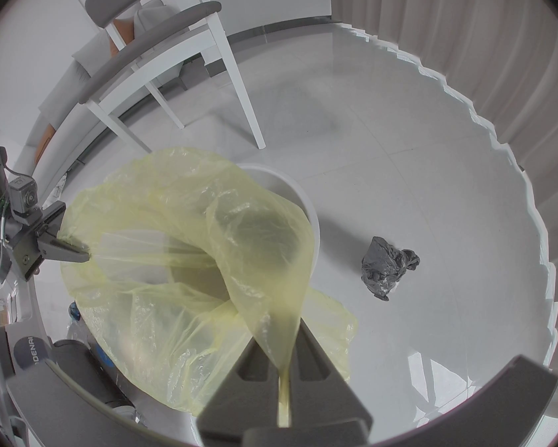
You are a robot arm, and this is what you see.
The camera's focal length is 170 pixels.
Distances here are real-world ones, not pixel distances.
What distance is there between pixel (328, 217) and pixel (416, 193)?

28.3 cm

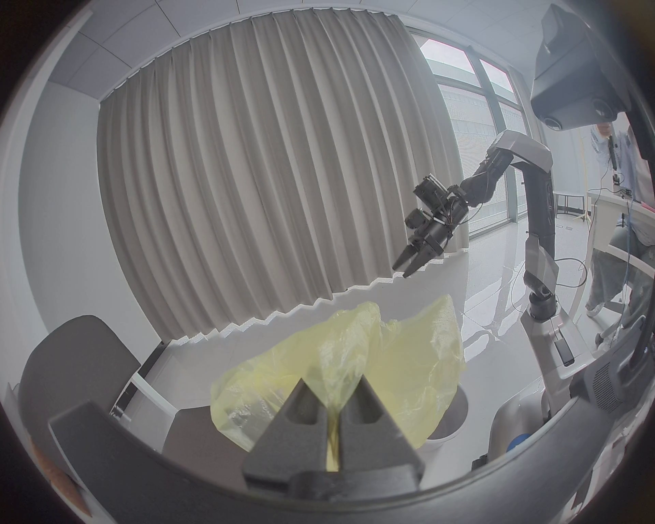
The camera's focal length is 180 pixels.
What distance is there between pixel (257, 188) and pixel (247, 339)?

120.1 cm

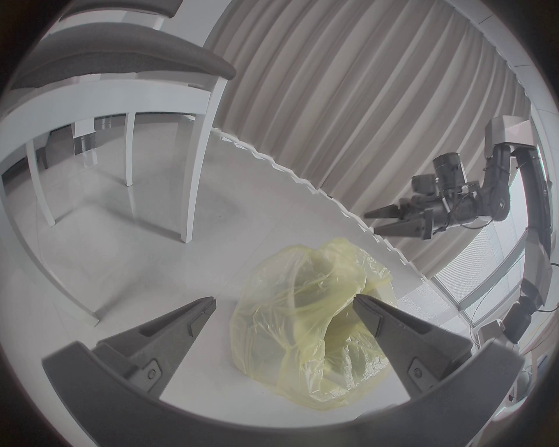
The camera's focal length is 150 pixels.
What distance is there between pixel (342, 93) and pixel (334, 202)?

93.2 cm

